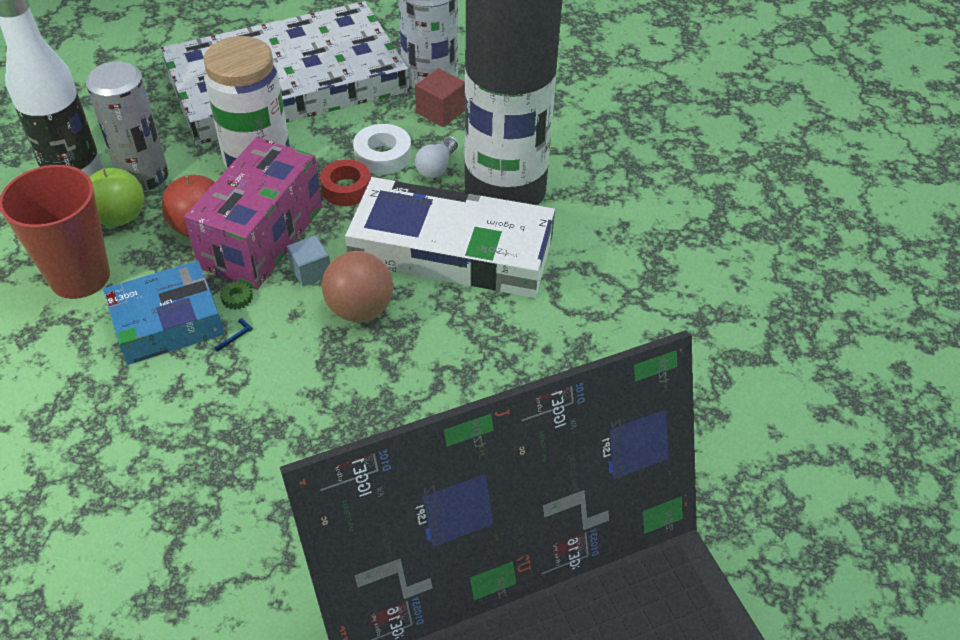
distance from camera to the bulb at (435, 157) ... 109.6 cm
the hex key at (236, 335)-to-point (606, 57) depth gap ... 29.8 cm
point (573, 499) observed depth ... 77.1 cm
